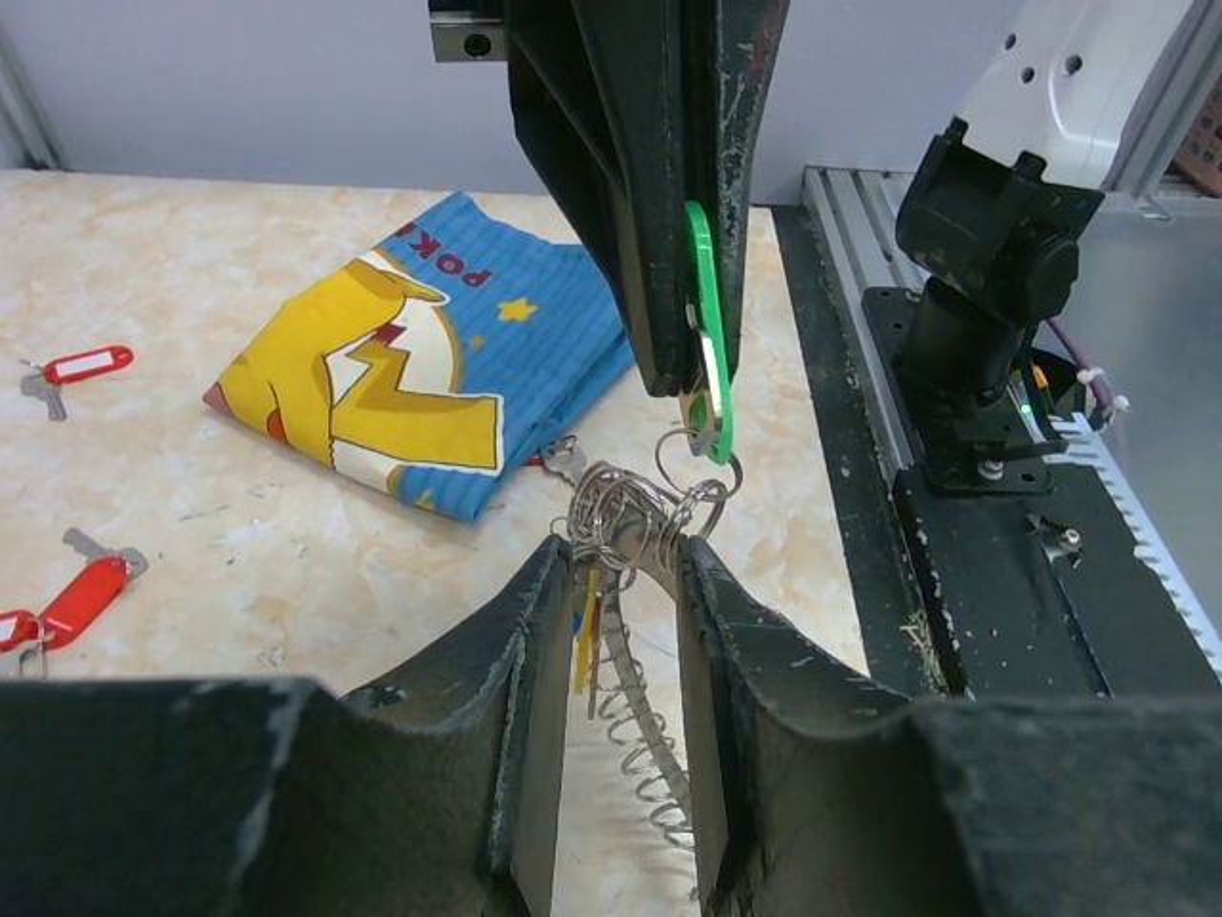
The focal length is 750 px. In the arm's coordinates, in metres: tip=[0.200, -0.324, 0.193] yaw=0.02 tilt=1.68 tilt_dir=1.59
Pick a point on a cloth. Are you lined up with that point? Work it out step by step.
Cloth: pixel (422, 371)
Where the gripper would land, going straight down: (640, 867)
Offset right in the picture ≈ -0.125 m
Offset up in the picture ≈ 0.254 m
Picture right, in the arm's axes = (cos(yaw), sin(yaw)) = (cos(0.02), sin(0.02)) = (1.000, 0.020)
Picture up, in the arm's axes = (-sin(yaw), cos(yaw)) = (-0.020, 1.000)
Move = offset right × picture right + offset up × picture up = -0.125 × (1.000, 0.020) + 0.254 × (-0.020, 1.000) = (-0.130, 0.252) m
Target = tip + move = (0.200, -0.324) + (-0.130, 0.252) = (0.070, -0.072) m
Distance to move = √((-0.130)² + 0.252²) = 0.284 m
Lined up (within 0.02 m)? 0.284 ≥ 0.02, so no
